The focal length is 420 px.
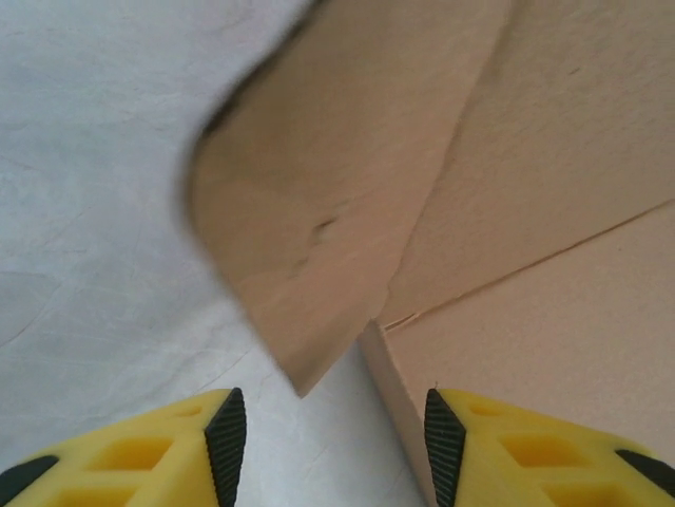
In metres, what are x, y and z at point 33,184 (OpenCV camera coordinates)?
(-0.136, -0.032, 0.187)

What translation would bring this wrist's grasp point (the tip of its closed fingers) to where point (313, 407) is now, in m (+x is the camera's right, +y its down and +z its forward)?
(-0.009, 0.036, 0.099)

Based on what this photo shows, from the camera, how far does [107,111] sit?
218 mm

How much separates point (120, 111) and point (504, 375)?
0.844 feet

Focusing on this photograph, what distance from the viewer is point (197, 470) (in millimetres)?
63

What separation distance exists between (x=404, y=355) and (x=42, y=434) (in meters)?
0.160

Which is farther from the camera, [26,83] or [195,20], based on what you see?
[195,20]

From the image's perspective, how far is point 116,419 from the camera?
0.526ft

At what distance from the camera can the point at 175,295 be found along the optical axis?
19.1 cm

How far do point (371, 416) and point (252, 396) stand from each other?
59 mm

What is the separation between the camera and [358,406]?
20.1cm

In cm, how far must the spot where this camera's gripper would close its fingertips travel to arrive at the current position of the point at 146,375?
11.2

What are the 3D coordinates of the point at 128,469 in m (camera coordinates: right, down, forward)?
(-0.035, 0.037, 0.070)

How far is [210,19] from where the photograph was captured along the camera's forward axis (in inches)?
10.98

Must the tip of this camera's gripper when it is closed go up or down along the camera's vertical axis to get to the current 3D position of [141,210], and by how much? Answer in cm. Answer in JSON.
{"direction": "up", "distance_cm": 5.7}

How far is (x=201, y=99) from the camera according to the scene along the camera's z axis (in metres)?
0.246

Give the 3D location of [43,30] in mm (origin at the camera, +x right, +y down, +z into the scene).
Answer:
(-158, -123, 225)

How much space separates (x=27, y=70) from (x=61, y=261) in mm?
110

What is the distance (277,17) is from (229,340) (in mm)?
246

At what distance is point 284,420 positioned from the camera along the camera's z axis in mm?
185

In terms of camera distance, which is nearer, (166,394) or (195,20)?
(166,394)

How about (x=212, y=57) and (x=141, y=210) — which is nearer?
(x=141, y=210)

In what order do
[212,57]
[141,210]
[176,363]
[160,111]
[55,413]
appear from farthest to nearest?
[212,57], [160,111], [141,210], [176,363], [55,413]

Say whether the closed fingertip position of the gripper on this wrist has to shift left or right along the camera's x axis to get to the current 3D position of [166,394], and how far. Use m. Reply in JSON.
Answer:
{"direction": "left", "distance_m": 0.070}

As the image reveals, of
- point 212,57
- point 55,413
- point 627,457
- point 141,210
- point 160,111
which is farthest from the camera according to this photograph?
point 212,57

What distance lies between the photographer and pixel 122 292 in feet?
0.598

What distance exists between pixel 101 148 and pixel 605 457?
23.1 cm
